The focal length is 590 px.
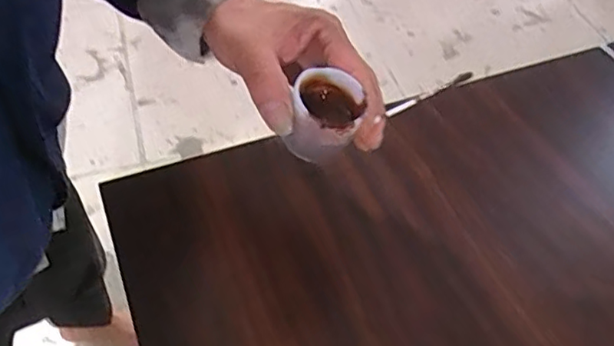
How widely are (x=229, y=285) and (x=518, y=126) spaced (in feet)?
1.08

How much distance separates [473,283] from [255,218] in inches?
7.50

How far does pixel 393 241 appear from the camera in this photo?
503 mm

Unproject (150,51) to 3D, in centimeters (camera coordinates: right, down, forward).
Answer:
(-50.3, -38.8, 189.2)

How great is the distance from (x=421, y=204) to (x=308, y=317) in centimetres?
15.4

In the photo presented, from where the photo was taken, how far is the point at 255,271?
48.0 centimetres

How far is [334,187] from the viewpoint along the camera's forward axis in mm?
532

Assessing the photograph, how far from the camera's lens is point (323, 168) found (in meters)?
0.54

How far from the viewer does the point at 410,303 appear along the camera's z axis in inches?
18.30

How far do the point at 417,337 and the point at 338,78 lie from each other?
207mm

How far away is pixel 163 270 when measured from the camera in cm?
47.7

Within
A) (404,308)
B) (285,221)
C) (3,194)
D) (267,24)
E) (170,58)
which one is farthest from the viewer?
(170,58)

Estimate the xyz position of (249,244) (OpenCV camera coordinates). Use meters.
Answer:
(-0.049, 0.060, 0.497)

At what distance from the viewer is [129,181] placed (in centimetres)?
52.9

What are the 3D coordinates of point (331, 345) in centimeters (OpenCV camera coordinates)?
(1.8, 12.9, 44.0)

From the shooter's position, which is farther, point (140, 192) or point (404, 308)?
point (140, 192)

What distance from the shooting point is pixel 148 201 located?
0.52 meters

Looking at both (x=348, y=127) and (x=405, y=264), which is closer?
(x=348, y=127)

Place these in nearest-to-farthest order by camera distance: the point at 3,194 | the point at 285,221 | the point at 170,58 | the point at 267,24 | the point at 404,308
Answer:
the point at 3,194
the point at 267,24
the point at 404,308
the point at 285,221
the point at 170,58

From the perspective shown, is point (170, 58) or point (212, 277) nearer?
point (212, 277)

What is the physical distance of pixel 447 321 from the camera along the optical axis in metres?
0.46

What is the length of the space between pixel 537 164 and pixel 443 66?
56.45 inches

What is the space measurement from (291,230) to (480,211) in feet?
0.57
